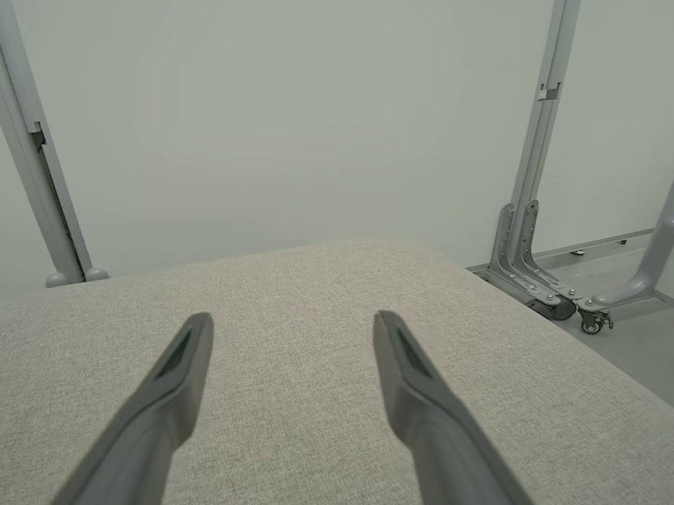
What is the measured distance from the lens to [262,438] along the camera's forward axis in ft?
0.718

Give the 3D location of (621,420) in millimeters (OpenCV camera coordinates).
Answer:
(173, 103, 253)

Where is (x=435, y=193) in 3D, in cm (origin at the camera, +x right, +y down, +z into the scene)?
(21.7, -13.1, 94.3)

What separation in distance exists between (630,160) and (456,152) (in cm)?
55.0

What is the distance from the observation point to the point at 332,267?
43.8 cm

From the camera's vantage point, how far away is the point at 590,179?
1.114 meters

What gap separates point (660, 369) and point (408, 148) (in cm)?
66.4

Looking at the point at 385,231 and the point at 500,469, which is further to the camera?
the point at 385,231

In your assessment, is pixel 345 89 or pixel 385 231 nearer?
pixel 345 89

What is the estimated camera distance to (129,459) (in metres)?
0.059

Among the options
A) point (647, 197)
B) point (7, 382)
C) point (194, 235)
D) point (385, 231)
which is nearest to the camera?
point (7, 382)

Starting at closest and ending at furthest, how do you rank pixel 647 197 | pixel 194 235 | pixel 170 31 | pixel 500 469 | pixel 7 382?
pixel 500 469 → pixel 7 382 → pixel 170 31 → pixel 194 235 → pixel 647 197

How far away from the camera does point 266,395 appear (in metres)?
0.249

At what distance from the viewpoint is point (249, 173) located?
2.480 feet

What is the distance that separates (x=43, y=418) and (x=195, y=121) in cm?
57.5

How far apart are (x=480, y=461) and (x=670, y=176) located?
4.893ft

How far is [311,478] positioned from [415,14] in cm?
80.3

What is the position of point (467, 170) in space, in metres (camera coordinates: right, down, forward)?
(0.288, -0.181, 0.954)

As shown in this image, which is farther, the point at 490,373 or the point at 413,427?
the point at 490,373

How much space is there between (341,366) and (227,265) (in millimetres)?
217

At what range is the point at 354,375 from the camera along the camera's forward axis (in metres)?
0.272

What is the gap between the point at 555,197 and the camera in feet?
3.583

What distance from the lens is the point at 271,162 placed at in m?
0.766
